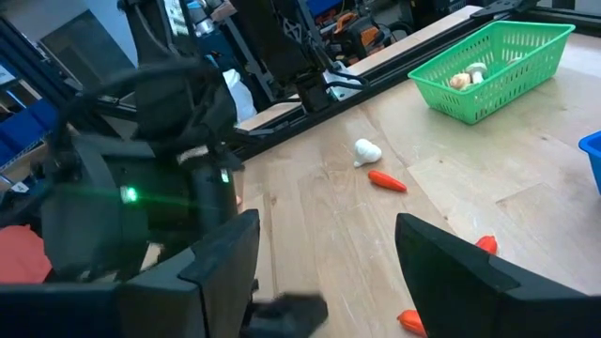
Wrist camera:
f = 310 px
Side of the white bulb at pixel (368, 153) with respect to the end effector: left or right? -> Right.
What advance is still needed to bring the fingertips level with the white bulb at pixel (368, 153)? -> Approx. 28.6 cm.
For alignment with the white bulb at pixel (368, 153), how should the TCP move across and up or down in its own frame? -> Right: 7.8 cm; down: 6.4 cm.
